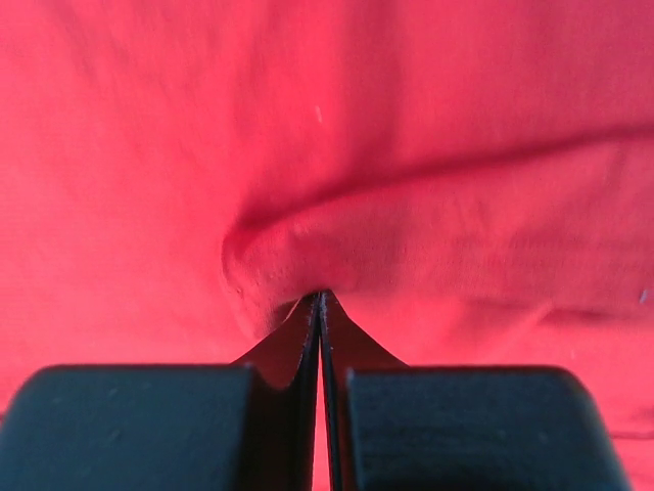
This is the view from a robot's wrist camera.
> How far is the spot at pixel (526, 189) from me, looking through this camera (cm)?
12.6 cm or so.
> Out of the spot at pixel (321, 314) and the spot at pixel (254, 204), which one is the farther away?
The spot at pixel (254, 204) is the farther one.
> Give me the direct distance from the spot at pixel (321, 314) to the spot at pixel (254, 204). In cm, please.
Approximately 5.0 cm.
> Based on this photo, what's the distance between the spot at pixel (413, 121) and the spot at pixel (646, 222) (cm)?
approx 8.3 cm
